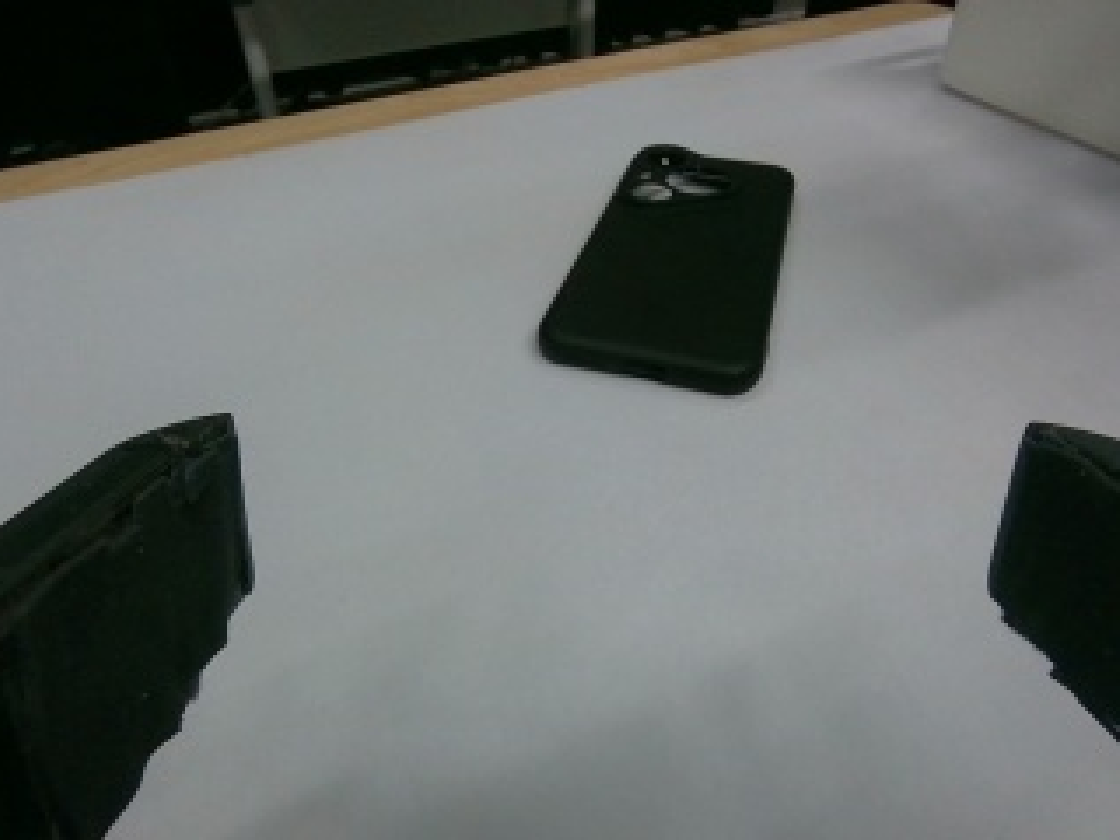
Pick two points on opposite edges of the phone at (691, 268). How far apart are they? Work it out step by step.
Physical span ≈ 7.4 cm
Edges: (585, 247), (773, 285)
Span in the image = √((773 - 585)² + (285 - 247)²) = 192 px
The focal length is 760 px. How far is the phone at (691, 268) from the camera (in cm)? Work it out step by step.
Depth = focal length · physical span / span in the image = 760 · 7.4 / 192 = 29.3 cm
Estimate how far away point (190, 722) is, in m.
0.170
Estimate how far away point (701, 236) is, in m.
0.308
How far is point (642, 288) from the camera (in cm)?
28.0
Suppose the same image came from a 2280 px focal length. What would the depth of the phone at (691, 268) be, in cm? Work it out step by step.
Depth = focal length · physical span / span in the image = 2280 · 7.4 / 192 = 87.9 cm
